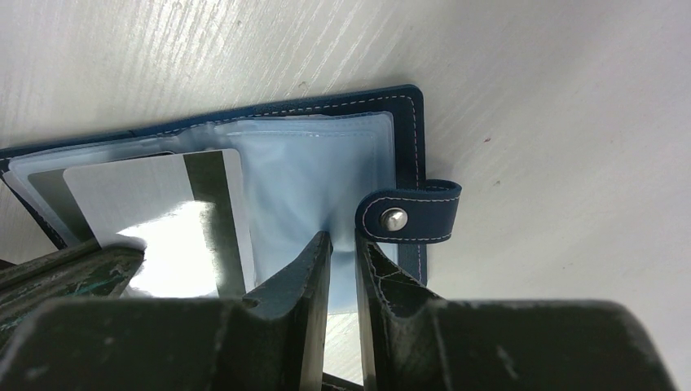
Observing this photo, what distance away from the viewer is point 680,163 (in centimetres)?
13.8

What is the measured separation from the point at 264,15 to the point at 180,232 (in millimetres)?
89

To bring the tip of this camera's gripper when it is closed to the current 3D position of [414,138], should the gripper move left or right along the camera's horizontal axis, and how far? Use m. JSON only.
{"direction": "right", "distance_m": 0.027}

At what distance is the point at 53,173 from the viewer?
12.5cm

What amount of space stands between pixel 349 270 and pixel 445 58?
0.097 m

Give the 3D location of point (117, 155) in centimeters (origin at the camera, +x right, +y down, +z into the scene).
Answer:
(-8.0, -1.5, 12.4)

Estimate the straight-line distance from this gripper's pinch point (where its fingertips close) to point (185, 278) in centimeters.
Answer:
7.3

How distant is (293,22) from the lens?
0.357ft

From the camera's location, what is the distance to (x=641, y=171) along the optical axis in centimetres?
14.0

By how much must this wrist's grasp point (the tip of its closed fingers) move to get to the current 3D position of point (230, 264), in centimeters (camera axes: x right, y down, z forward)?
(-4.9, 1.3, 0.7)

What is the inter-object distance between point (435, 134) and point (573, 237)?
0.087 m

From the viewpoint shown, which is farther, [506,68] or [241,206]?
[241,206]

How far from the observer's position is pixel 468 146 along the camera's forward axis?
0.134 meters

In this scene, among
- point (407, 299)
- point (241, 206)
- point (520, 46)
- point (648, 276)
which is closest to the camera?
point (407, 299)

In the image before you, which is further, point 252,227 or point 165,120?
point 252,227

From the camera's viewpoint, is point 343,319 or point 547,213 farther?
point 343,319

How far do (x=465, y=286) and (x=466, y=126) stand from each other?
88 mm

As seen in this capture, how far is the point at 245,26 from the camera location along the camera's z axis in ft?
0.358

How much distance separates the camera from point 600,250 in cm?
16.5

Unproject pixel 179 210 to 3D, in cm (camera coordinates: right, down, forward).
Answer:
(-6.4, 0.5, 13.6)

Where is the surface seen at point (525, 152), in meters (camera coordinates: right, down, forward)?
(0.070, -0.017, 0.135)

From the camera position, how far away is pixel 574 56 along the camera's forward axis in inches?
4.53

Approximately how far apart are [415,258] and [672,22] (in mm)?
120

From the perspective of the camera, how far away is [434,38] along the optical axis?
0.367 ft

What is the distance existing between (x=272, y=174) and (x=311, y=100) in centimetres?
3.2

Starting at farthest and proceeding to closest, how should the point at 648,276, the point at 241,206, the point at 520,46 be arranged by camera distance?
the point at 648,276 > the point at 241,206 > the point at 520,46

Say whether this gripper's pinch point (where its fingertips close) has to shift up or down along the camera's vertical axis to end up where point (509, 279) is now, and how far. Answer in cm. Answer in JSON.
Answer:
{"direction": "down", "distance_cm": 2.5}
